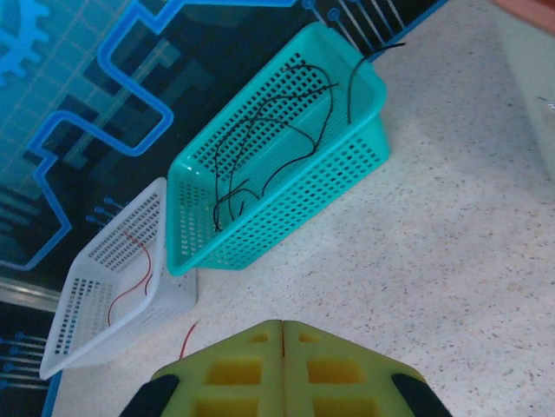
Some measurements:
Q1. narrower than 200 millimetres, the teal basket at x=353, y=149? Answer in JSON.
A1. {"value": false}

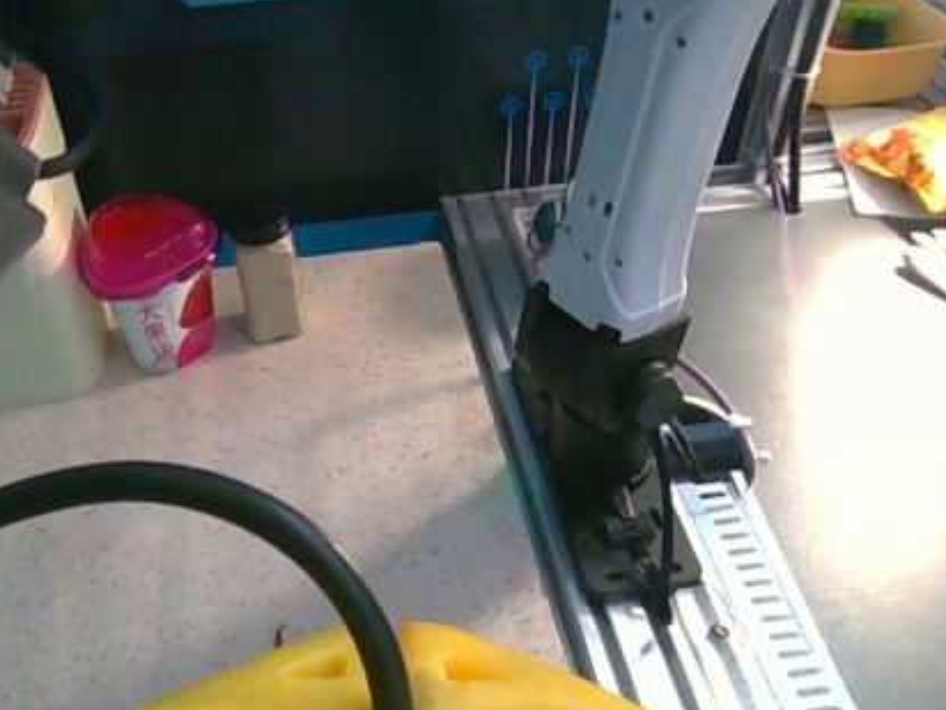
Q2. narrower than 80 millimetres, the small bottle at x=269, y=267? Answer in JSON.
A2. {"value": true}

